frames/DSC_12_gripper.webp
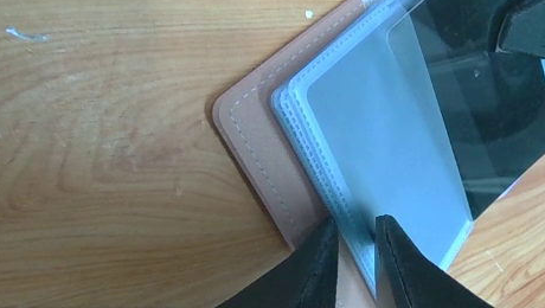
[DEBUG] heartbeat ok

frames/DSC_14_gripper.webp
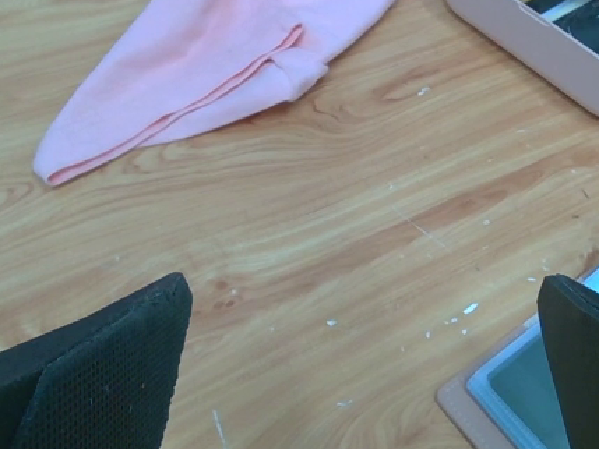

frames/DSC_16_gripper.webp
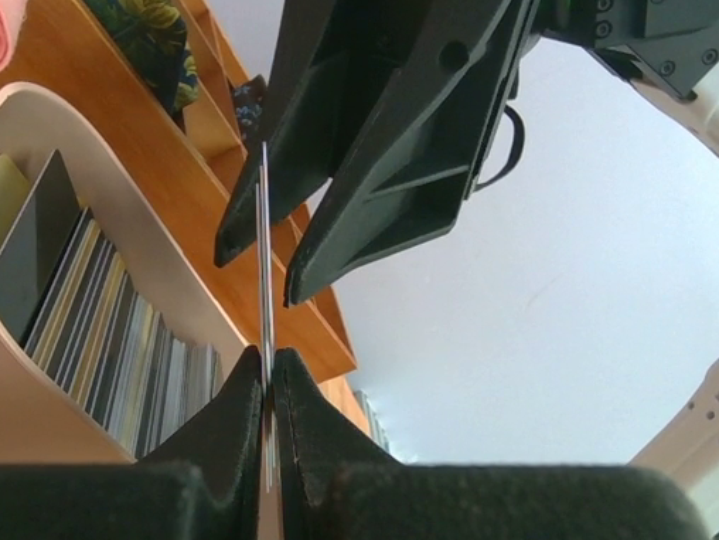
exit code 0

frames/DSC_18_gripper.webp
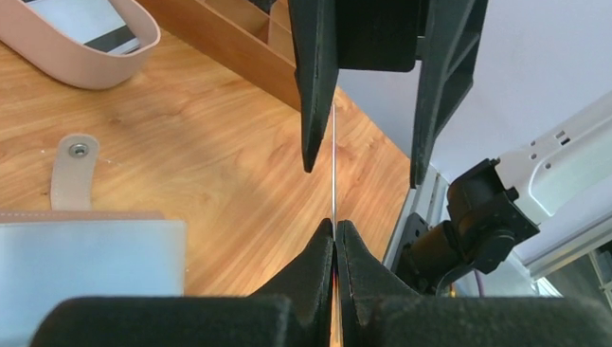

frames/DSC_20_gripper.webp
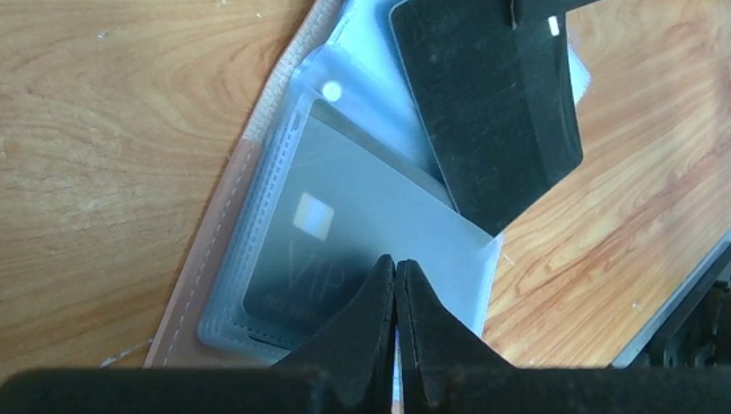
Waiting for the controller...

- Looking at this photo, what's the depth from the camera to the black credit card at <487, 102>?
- Approximately 16.0 cm
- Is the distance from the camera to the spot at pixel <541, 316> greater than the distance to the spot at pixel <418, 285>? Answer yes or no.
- Yes
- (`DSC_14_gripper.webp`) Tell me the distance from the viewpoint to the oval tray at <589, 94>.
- Approximately 34.9 cm
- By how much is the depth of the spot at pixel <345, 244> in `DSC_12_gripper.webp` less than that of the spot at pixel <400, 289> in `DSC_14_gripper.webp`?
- 15.0 cm
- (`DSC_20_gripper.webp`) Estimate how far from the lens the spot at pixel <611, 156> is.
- Approximately 27.9 cm
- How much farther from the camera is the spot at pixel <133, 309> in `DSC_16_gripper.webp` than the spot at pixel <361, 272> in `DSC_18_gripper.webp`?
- 11.2 cm
